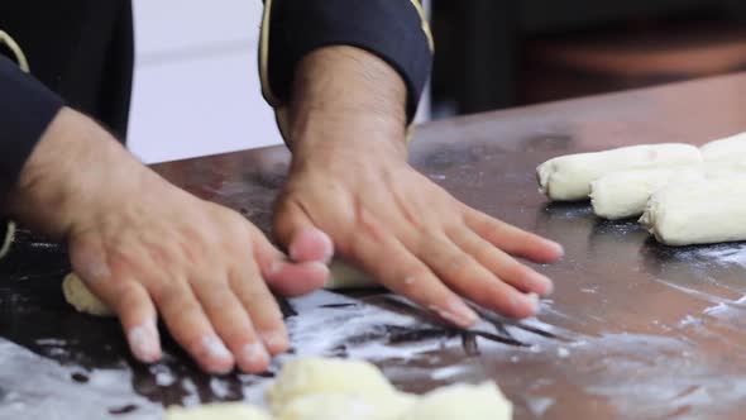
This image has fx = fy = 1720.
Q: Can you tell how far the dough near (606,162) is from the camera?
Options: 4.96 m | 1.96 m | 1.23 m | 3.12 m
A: 1.23 m
